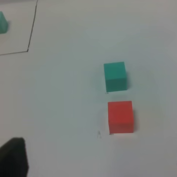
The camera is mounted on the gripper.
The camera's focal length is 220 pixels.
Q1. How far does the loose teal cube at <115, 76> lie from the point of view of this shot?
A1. approx. 39.3 centimeters

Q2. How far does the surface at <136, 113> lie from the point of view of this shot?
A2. approx. 38.0 centimeters

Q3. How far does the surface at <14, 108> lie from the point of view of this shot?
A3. approx. 42.4 centimeters

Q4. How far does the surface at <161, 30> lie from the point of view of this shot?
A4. approx. 50.6 centimeters

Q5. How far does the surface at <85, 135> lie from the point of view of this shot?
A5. approx. 36.8 centimeters

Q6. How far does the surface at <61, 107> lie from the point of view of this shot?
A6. approx. 41.0 centimeters

